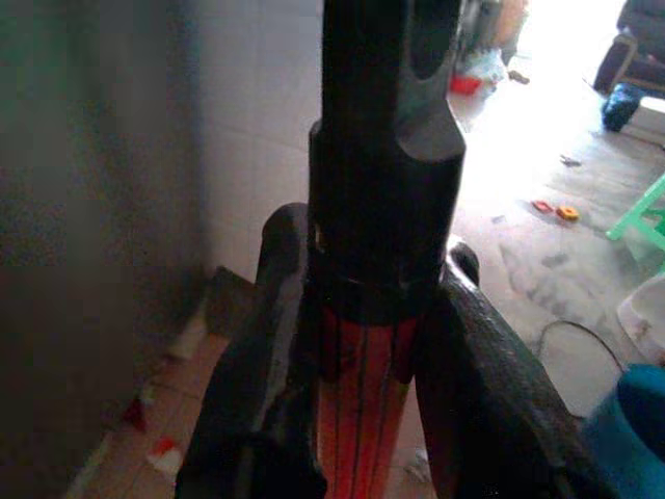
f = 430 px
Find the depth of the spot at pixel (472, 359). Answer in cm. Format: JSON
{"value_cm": 6.4}

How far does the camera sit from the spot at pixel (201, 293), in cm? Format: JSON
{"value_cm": 97.3}

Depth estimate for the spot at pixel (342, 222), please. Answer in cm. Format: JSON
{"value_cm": 6.3}

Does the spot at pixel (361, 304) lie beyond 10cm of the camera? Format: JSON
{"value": false}

